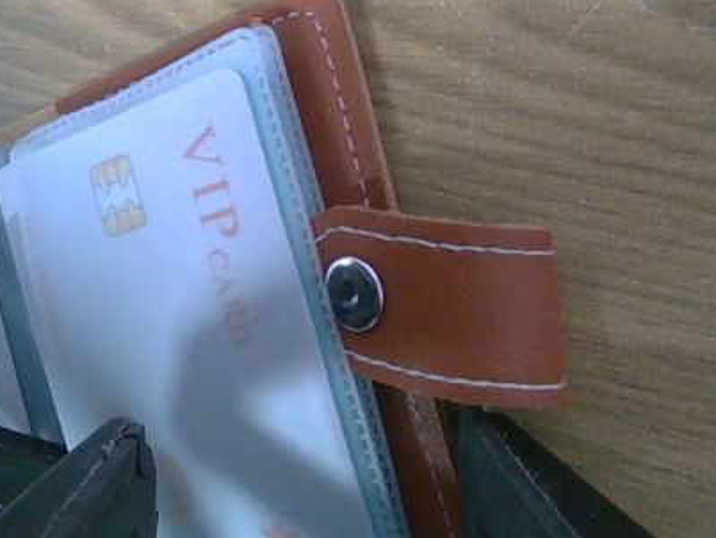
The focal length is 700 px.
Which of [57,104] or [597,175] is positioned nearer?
[597,175]

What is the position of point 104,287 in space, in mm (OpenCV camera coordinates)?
(-40, 3, 107)

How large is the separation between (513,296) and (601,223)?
0.051 ft

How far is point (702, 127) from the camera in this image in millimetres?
82

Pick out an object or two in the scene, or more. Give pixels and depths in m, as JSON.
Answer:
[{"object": "card holder", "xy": [442, 310], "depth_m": 0.086}, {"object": "white card", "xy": [177, 303], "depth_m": 0.102}]

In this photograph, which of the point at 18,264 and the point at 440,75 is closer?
the point at 440,75

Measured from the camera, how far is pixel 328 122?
9.5cm

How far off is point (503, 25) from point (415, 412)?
2.05 inches

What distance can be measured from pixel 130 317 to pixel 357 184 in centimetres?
4.1

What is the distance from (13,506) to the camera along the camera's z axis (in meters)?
0.067

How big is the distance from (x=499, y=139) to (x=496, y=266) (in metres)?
0.019

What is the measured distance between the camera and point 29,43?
0.125 m

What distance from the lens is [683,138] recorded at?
0.083m

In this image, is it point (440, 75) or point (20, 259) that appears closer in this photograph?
point (440, 75)

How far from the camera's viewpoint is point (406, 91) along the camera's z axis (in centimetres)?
9.6

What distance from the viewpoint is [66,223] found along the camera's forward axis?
0.355ft

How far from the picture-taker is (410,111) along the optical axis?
0.096m

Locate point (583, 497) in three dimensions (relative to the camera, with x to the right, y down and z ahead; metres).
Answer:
(0.022, 0.022, 0.072)
